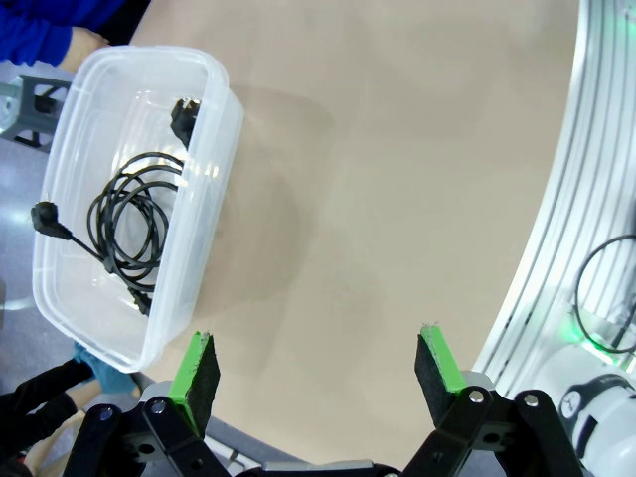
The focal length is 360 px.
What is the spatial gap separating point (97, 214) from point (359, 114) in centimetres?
34.8

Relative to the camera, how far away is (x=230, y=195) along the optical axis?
16.31 inches

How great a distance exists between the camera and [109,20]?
0.521 meters

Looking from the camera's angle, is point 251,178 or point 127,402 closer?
point 251,178

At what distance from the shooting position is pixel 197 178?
12.13 inches

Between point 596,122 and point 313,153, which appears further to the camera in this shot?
point 596,122

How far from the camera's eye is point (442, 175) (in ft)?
1.190

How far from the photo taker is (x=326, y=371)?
15.79 inches

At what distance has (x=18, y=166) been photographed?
167.8 cm

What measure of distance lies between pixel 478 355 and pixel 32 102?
1.887 m

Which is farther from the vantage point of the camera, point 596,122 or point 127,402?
point 127,402

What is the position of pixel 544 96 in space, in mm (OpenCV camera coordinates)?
(261, -170, 330)

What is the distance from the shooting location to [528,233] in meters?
0.346

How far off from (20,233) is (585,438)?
257.7 cm

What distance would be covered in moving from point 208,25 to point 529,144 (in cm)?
43.1

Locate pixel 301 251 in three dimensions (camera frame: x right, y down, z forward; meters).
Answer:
(-0.016, 0.007, 0.400)

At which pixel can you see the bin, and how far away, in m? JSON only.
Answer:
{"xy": [214, 149], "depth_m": 0.341}

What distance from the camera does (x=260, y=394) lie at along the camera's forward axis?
0.421 meters
